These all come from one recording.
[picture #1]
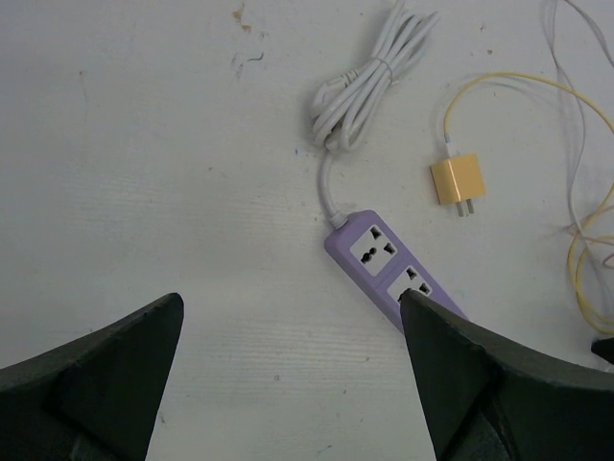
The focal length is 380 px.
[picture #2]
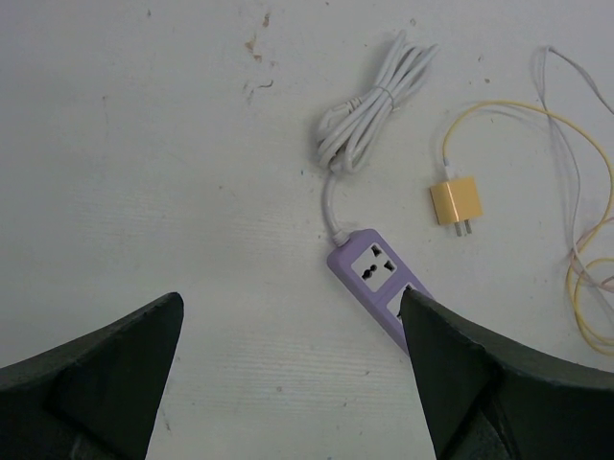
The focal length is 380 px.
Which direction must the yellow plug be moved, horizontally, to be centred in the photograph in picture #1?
Left
